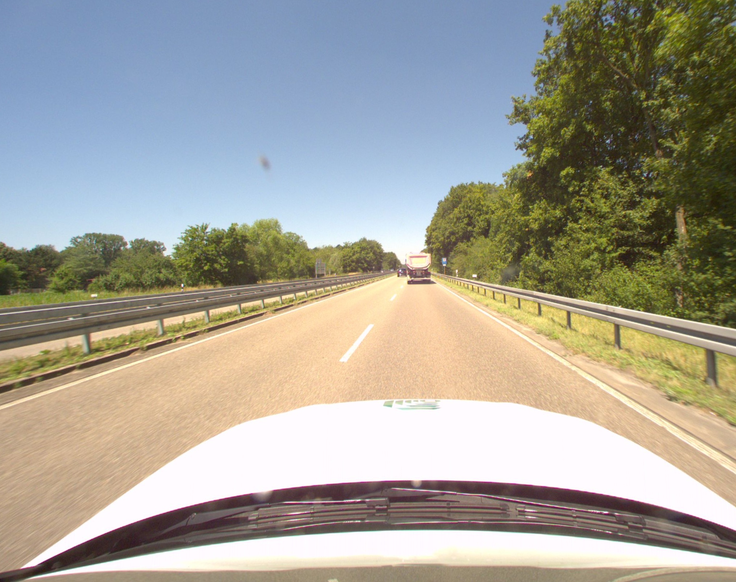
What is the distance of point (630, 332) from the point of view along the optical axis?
7184 millimetres

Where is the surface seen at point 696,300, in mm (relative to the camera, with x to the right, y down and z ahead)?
(7744, 238, 7490)

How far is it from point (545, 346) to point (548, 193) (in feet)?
37.7

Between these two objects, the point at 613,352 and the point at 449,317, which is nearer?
the point at 613,352

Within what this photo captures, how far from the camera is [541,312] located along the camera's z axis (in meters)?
10.4

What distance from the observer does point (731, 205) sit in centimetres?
609

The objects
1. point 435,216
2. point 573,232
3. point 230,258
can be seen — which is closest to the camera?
point 573,232

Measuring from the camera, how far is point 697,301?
745 centimetres

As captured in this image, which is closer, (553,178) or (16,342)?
(16,342)

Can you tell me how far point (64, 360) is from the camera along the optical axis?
23.3 feet

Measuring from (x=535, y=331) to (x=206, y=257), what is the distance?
41512 millimetres

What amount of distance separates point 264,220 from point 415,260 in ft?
125

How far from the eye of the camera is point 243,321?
38.7 feet

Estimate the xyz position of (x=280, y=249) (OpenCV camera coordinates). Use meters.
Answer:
(-14.62, -7.22, 61.98)

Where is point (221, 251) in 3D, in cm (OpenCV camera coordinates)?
(-1751, -484, 4509)

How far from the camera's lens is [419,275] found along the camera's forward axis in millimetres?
35038

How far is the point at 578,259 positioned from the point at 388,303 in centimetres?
794

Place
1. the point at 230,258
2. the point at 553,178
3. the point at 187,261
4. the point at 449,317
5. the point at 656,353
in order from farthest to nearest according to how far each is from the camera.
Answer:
the point at 230,258 > the point at 187,261 > the point at 553,178 > the point at 449,317 > the point at 656,353

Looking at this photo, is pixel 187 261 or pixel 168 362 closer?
pixel 168 362

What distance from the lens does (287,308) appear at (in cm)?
1568

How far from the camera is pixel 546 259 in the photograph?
15040 mm

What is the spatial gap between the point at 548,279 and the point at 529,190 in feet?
16.8

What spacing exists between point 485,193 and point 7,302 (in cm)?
5180
